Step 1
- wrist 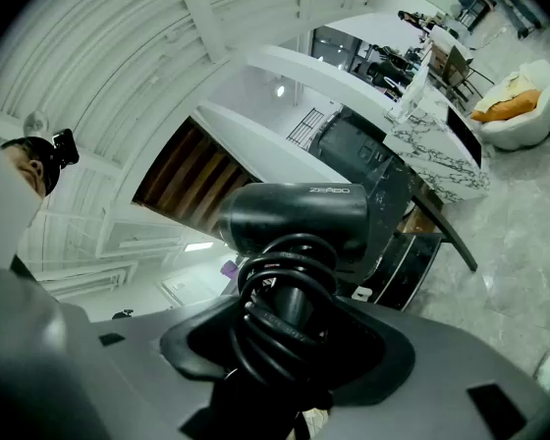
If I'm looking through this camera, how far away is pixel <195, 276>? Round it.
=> 10 feet.
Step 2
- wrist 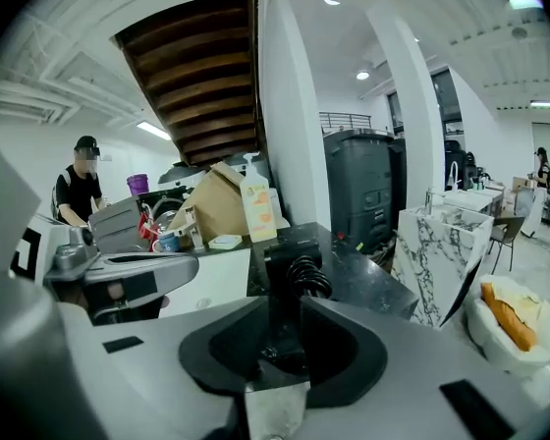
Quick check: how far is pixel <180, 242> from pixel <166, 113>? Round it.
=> 7 feet.
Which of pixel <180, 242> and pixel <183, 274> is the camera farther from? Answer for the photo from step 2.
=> Pixel <180, 242>.
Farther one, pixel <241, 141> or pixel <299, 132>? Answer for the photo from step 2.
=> Pixel <241, 141>.
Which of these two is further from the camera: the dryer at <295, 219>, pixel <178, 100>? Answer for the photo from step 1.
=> Pixel <178, 100>.
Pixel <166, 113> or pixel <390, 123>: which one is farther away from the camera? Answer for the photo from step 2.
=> Pixel <390, 123>.
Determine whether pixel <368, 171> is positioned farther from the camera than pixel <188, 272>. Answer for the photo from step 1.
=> No.
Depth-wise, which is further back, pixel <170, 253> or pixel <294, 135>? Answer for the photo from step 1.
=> Pixel <294, 135>.
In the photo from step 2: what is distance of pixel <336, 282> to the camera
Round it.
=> 1 foot.
